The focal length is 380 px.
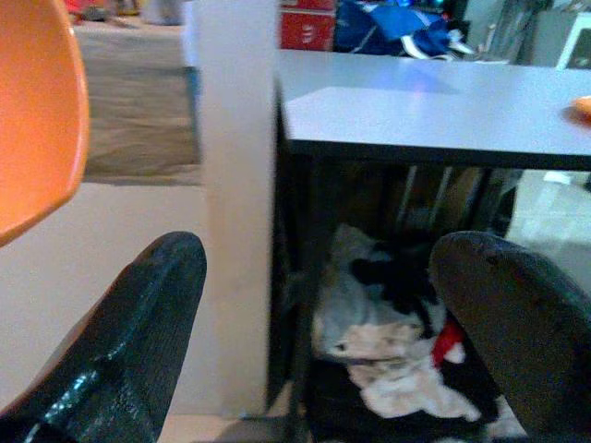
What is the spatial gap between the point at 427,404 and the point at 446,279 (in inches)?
26.07

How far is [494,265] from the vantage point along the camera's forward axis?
0.08 m

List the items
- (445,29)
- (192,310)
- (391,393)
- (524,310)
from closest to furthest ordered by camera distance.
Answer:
(524,310)
(192,310)
(391,393)
(445,29)

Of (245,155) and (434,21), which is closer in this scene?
(245,155)

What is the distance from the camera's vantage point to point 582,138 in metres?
0.45

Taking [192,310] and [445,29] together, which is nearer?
[192,310]

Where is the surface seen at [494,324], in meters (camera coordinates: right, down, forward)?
(0.043, 0.022, 0.080)

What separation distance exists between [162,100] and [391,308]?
59.1 cm

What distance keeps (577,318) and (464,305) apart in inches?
1.25

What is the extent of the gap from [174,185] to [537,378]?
0.50m

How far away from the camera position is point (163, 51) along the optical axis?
41.6 cm

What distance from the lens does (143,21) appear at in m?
0.51

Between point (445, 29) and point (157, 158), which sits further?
point (445, 29)

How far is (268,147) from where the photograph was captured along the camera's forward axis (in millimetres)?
486

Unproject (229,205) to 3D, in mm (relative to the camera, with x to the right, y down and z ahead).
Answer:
(-96, -24, 533)

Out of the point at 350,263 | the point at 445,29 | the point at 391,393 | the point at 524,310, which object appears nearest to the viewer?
the point at 524,310

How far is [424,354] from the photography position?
0.77m

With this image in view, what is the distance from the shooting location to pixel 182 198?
53.0 cm

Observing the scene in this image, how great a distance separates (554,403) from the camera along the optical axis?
6.6 cm

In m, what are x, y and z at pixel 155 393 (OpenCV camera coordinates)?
(-0.026, 0.031, 0.068)

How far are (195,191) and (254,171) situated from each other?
0.300ft

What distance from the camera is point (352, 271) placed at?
33.49 inches

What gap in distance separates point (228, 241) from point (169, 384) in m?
0.50
